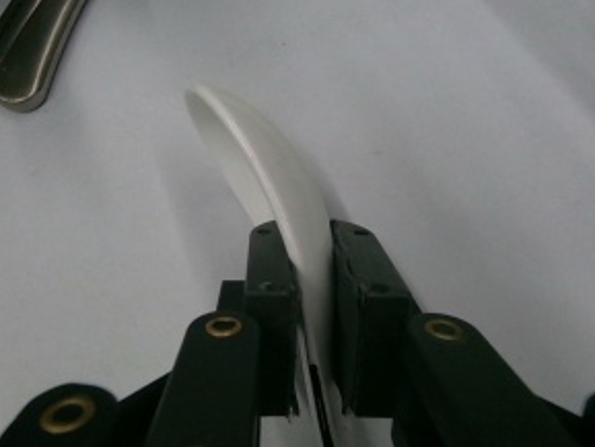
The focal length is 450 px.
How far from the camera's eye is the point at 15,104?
135 mm

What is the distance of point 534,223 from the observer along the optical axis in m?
0.120

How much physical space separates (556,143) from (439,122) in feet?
0.105

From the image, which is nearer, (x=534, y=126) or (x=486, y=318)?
(x=486, y=318)

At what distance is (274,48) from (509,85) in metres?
0.073

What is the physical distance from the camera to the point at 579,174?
0.413ft

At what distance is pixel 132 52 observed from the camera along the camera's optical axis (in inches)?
5.86

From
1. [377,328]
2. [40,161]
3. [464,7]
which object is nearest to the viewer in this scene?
[377,328]

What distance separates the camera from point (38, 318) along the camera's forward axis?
11.2 cm

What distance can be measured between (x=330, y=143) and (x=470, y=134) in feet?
0.131

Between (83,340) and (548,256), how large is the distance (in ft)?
0.391

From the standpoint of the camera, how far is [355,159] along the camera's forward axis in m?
0.130

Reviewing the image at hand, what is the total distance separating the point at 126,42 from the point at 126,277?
8.6cm

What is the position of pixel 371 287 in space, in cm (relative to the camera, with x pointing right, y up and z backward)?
(1.1, -1.0, -7.1)

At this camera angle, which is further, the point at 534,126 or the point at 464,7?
the point at 464,7

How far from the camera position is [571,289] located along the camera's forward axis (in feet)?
0.371

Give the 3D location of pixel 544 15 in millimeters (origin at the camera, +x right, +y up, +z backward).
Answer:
(79, 67, -150)

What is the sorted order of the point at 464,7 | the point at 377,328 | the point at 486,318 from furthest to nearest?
the point at 464,7 > the point at 486,318 > the point at 377,328

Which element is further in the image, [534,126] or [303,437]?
[534,126]

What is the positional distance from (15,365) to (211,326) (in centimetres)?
7.6

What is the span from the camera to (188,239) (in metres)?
0.120

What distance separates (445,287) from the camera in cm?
11.4

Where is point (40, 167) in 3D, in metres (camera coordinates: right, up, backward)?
(-0.079, 0.017, -0.131)
